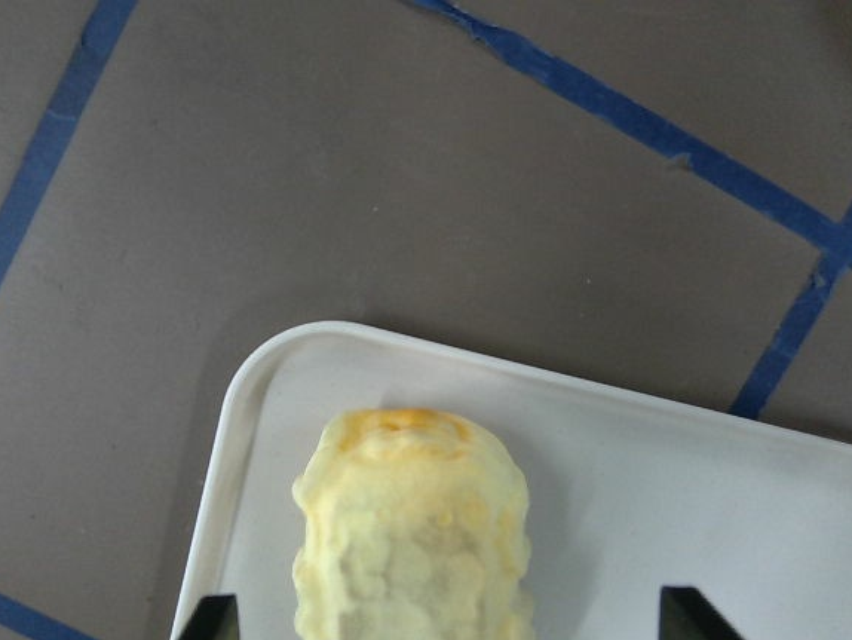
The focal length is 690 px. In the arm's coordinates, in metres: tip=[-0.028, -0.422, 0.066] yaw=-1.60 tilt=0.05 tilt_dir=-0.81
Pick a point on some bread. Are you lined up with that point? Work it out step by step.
Bread: pixel (414, 616)
Going straight down, the gripper lands at: (434, 565)
Offset right in the picture ~ -0.006 m
Offset up in the picture ~ -0.014 m
Picture right, in the arm's axes = (cos(yaw), sin(yaw)) = (cos(-1.60), sin(-1.60)) = (-0.029, -1.000)
Picture up, in the arm's axes = (-sin(yaw), cos(yaw)) = (1.000, -0.029)
Move = offset right * picture right + offset up * picture up = -0.006 * (-0.029, -1.000) + (-0.014) * (1.000, -0.029) = (-0.014, 0.006) m
New position = tip + move = (-0.028, -0.422) + (-0.014, 0.006) = (-0.042, -0.416) m
Distance to move = sqrt((-0.014)**2 + 0.006**2) = 0.015 m
Lined up (within 0.02 m)? 0.015 < 0.02, so yes
